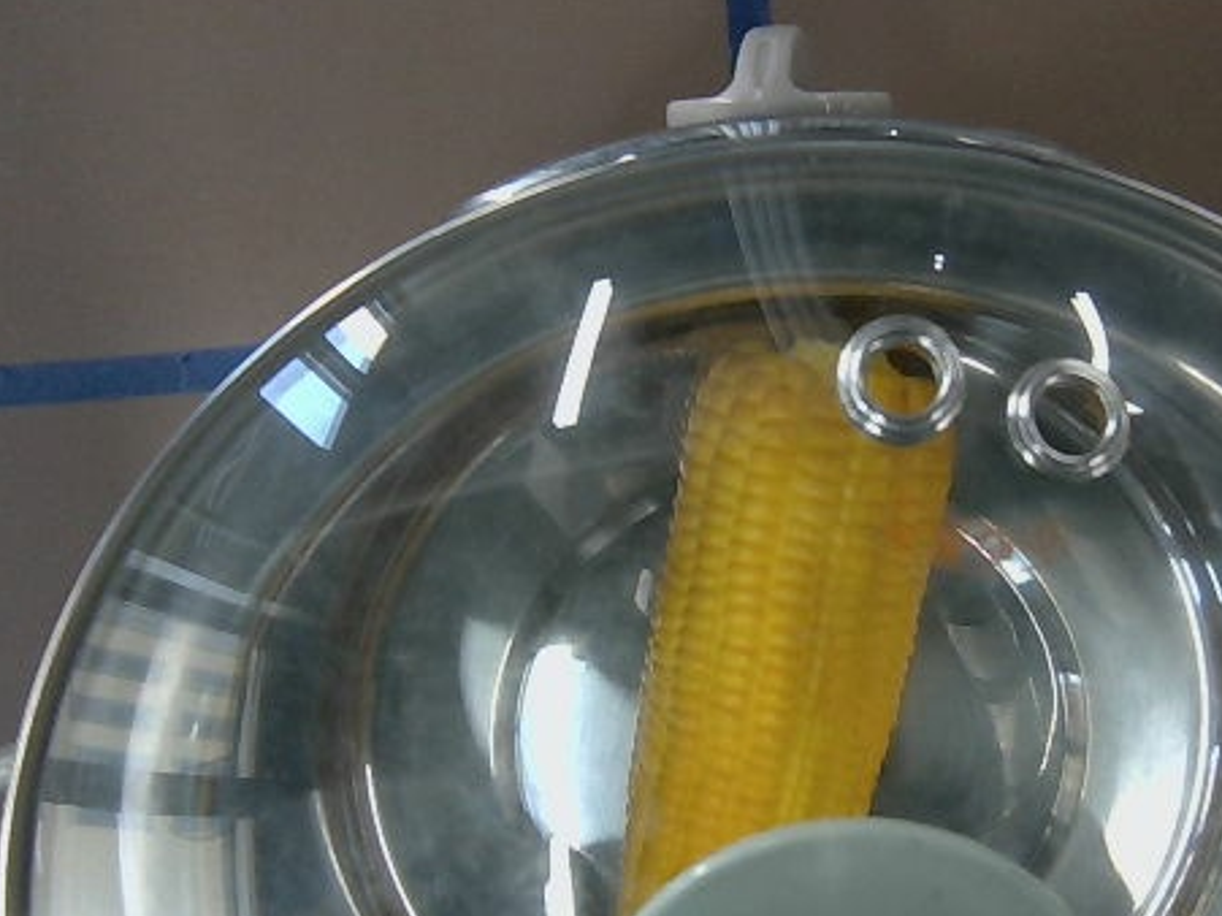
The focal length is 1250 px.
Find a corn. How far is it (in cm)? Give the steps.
Position in the image: (803, 535)
Endpoints: (656, 619), (907, 663)
Size in pixels = √((907 - 656)² + (663 - 619)²) = 255 px
Real size ≈ 4.8 cm
Depth = focal length · real size / size in pixels = 1250 · 4.8 / 255 = 23.5 cm
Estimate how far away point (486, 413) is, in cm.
20.0
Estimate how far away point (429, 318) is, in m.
0.181
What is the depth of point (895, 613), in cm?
22.9
